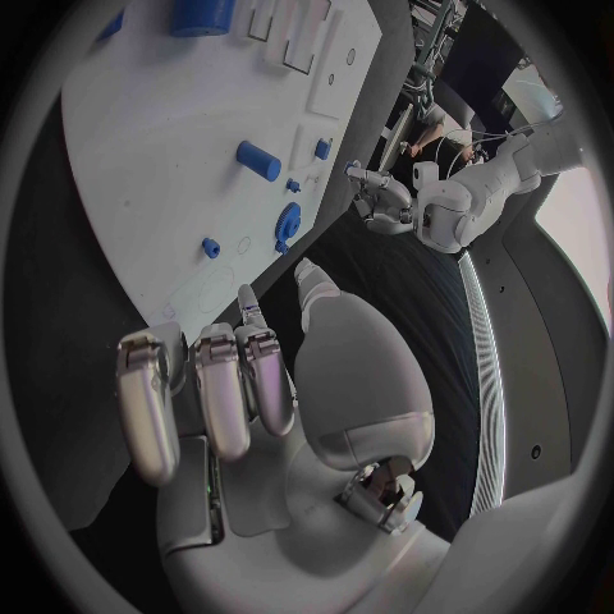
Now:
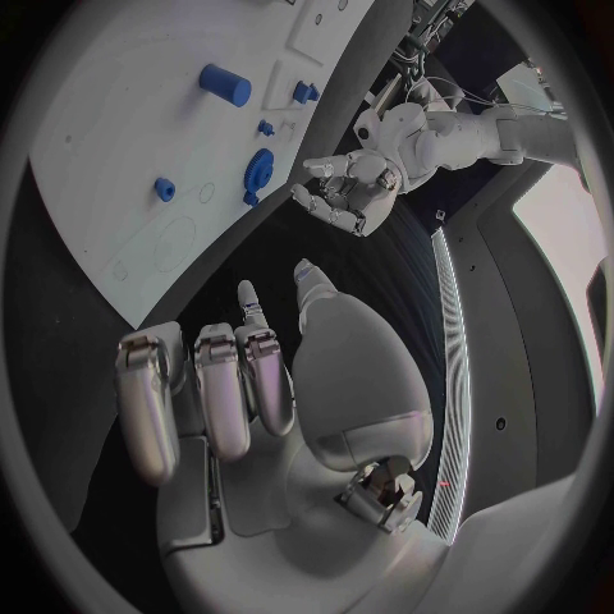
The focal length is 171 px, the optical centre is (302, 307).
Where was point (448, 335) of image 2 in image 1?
[481, 365]
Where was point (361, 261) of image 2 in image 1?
[388, 296]
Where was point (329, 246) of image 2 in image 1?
[356, 283]
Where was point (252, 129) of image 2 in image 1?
[281, 188]
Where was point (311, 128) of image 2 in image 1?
[333, 176]
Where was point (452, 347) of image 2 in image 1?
[485, 377]
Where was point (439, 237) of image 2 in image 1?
[466, 261]
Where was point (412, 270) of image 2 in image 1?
[440, 300]
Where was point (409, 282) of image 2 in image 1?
[438, 313]
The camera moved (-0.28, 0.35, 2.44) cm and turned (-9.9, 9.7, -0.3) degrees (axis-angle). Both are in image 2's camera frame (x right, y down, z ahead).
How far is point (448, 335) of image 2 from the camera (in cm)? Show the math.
Match in image 1: (481, 365)
Lens distortion: too large to triangulate
Depth: about 139.7 cm
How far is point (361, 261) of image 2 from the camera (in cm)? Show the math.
Match in image 1: (388, 296)
Lens distortion: too large to triangulate
Depth: about 108.9 cm
